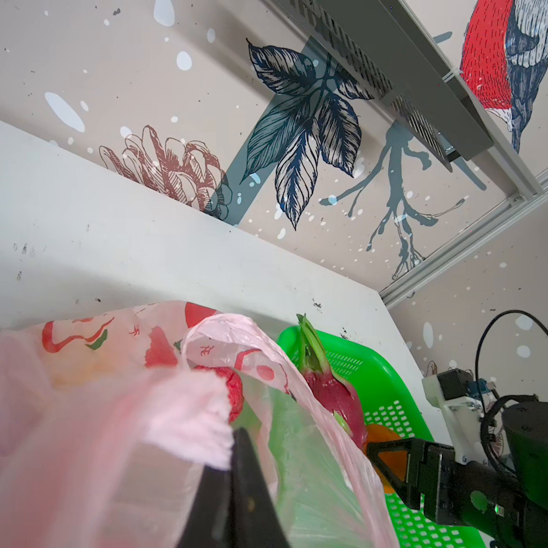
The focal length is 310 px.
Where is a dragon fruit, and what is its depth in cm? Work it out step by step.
Position in the image: (333, 391)
Opposite edges: (300, 342), (365, 439)
Span in pixels = √((365 − 300)² + (439 − 342)²) = 117 px
Physical span ≈ 13.9 cm
Distance from the camera = focal length × physical span ÷ span in pixels = 310 × 13.9 ÷ 117 = 36.8 cm
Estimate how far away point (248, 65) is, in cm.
48.4
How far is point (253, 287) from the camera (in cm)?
57.8
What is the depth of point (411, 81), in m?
0.363
